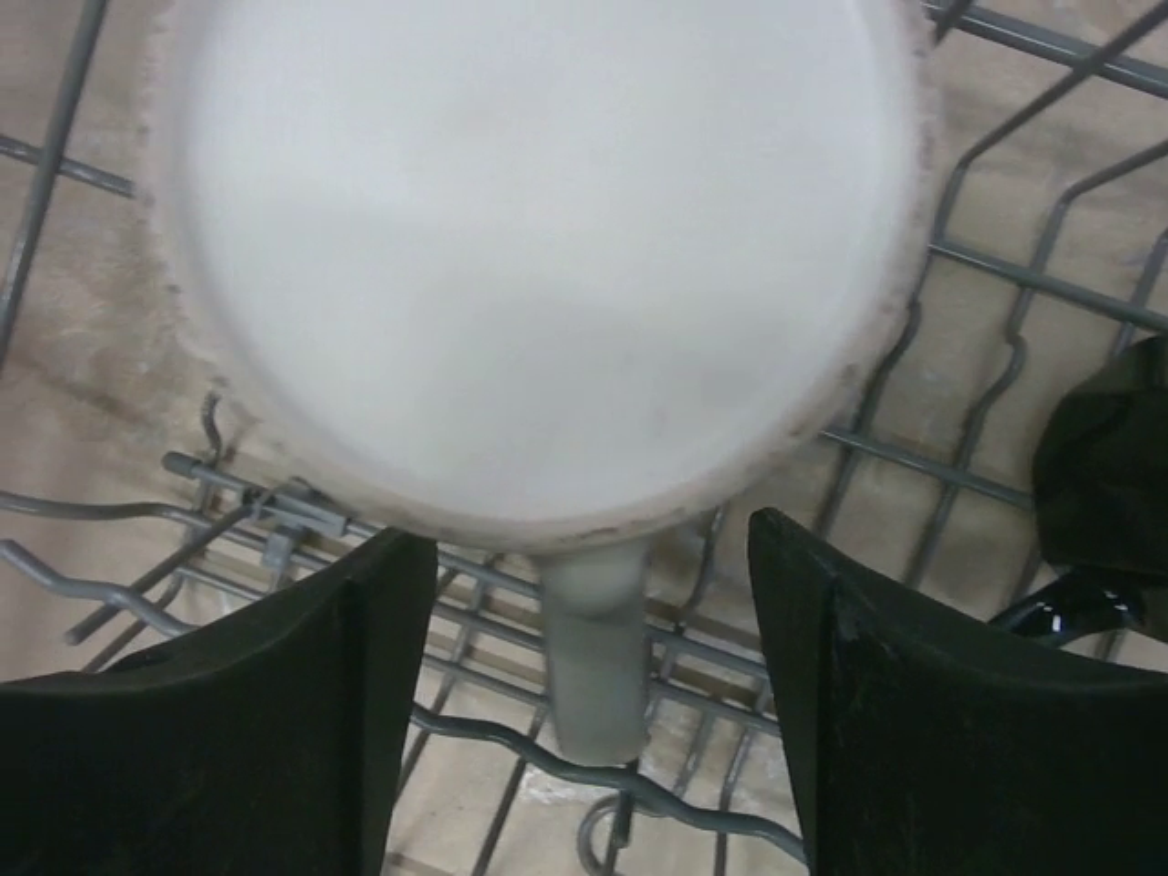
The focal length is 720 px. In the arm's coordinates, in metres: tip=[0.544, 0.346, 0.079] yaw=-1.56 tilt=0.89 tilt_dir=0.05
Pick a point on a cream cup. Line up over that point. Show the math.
Cream cup: at (531, 239)
Going straight down, the gripper lands at: (590, 523)
Offset right in the image ≈ -0.003 m
Offset up in the image ≈ 0.042 m
Image right, in the arm's axes = (cos(yaw), sin(yaw)) = (cos(-1.56), sin(-1.56)) = (0.011, -1.000)
Image up, in the arm's axes = (-sin(yaw), cos(yaw)) = (1.000, 0.011)
Move = offset right × image right + offset up × image up = -0.003 × (0.011, -1.000) + 0.042 × (1.000, 0.011) = (0.042, 0.003) m
Target = tip + move = (0.544, 0.346) + (0.042, 0.003) = (0.586, 0.349) m
Length of the move = √(0.042² + 0.003²) = 0.042 m
Lined up already (within 0.02 m)? 0.042 ≥ 0.02, so no
